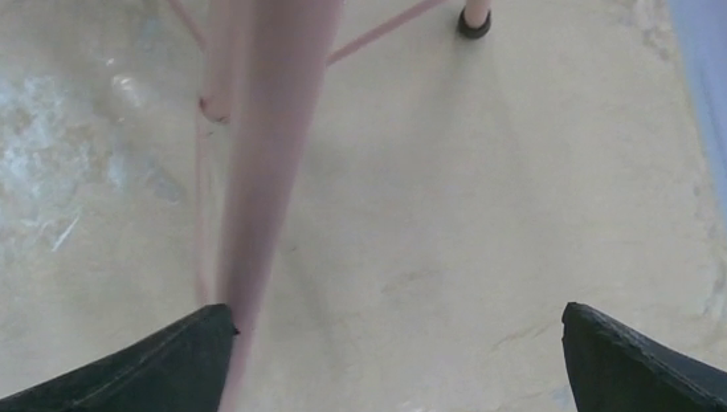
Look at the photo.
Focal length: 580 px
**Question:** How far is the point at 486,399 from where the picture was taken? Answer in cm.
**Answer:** 34.8 cm

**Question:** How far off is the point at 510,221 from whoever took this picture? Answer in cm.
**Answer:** 36.4 cm

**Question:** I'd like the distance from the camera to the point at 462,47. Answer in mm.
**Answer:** 365 mm

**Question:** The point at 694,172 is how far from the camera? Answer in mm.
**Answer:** 413 mm

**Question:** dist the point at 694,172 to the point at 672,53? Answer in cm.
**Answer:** 8.9 cm

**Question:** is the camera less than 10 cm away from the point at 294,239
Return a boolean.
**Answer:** False

